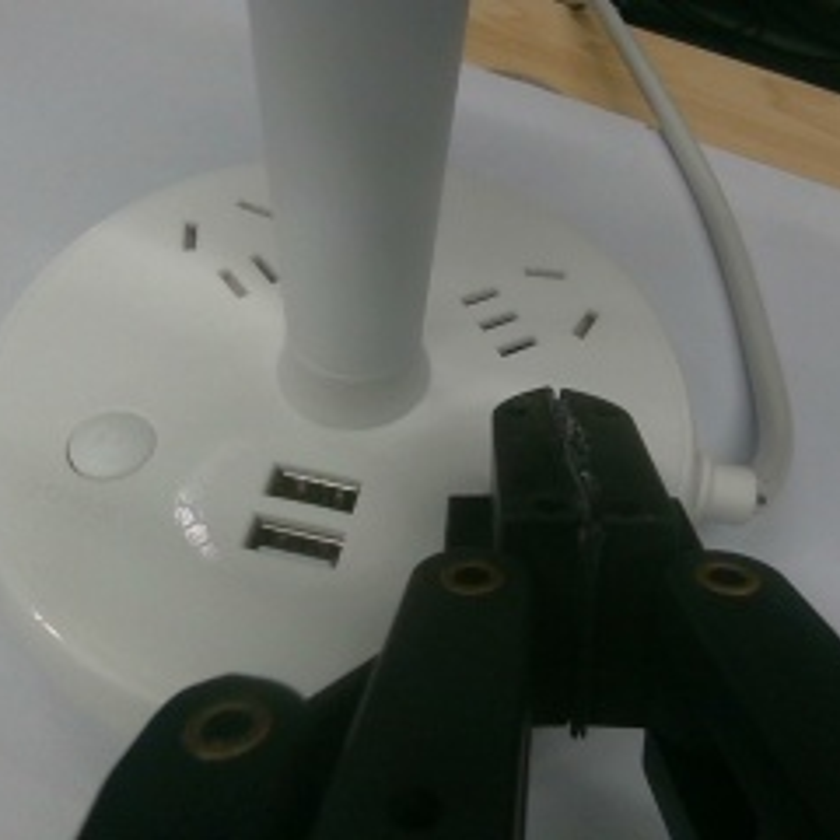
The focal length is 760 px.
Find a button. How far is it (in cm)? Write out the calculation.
Location: (110, 442)
Opposite edges: (68, 448), (152, 448)
Size in pixels = 152 - 68 = 84 px
Actual size ≈ 1.2 cm
Distance = focal length * actual size / size in pixels = 760 * 1.2 / 84 = 10.9 cm
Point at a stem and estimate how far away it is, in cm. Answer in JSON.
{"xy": [348, 194], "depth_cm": 8.6}
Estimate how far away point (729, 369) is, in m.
0.179
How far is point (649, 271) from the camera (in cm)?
19.7
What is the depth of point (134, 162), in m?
0.191
